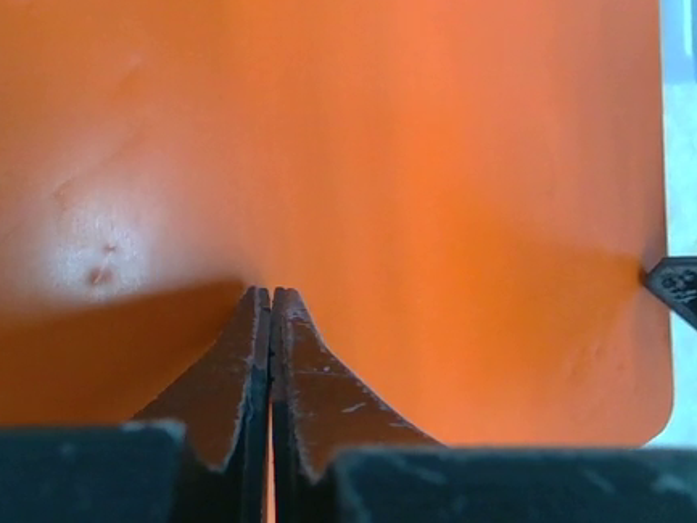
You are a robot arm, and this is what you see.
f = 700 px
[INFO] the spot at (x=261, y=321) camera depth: 12.6 cm
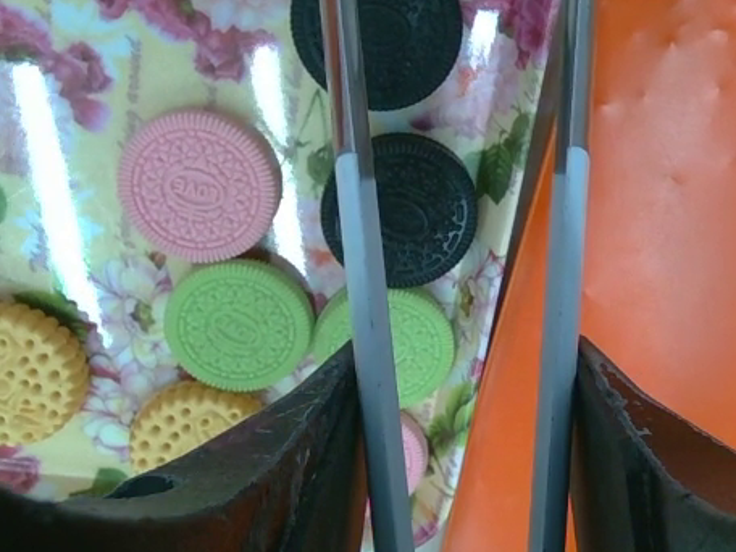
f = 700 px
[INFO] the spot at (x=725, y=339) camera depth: 22.9 cm
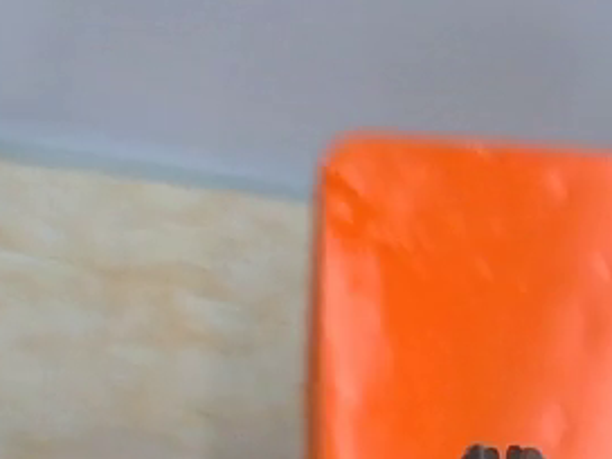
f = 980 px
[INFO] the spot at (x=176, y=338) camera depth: 64.2 cm
